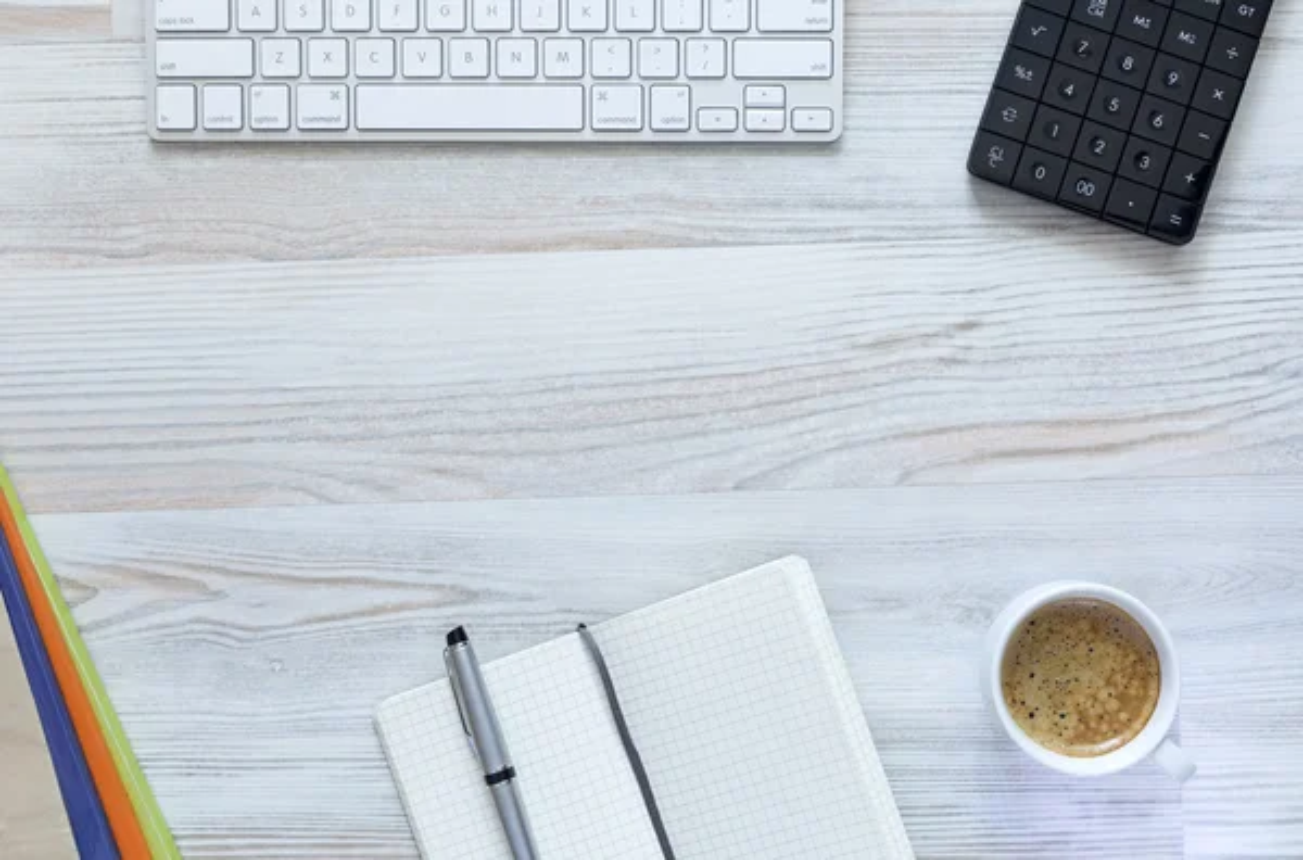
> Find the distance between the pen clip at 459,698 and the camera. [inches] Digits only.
33.6
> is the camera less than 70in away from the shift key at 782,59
Yes.
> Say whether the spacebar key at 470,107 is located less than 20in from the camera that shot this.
No.
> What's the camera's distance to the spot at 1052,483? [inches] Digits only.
34.7
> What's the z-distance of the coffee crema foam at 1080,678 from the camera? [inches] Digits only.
33.9
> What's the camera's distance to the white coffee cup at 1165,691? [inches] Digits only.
33.4
